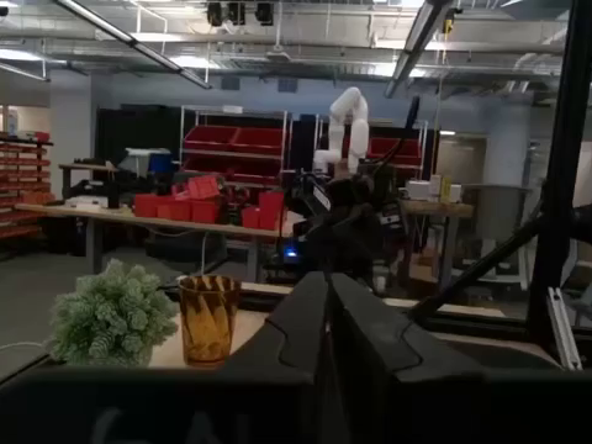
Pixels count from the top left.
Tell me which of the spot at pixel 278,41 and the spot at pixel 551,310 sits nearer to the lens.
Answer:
the spot at pixel 551,310
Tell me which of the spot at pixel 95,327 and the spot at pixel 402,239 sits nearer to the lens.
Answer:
the spot at pixel 95,327
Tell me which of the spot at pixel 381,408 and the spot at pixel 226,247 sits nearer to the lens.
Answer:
the spot at pixel 381,408
